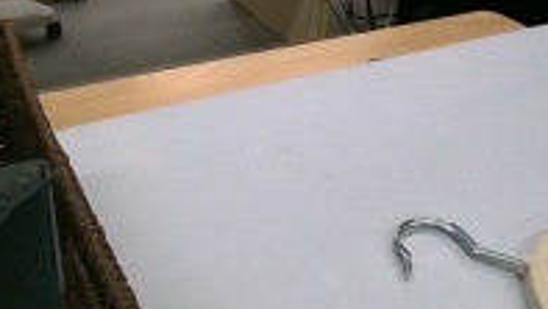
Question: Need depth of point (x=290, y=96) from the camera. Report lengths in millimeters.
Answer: 541 millimeters.

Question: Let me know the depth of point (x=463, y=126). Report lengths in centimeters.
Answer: 51.7 centimeters.

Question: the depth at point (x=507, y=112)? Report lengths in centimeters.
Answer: 54.3 centimeters.

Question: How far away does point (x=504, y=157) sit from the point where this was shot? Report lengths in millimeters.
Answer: 484 millimeters.

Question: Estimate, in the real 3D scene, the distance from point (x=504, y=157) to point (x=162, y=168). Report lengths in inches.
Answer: 10.6 inches.

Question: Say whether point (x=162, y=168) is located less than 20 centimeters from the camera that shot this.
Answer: No.

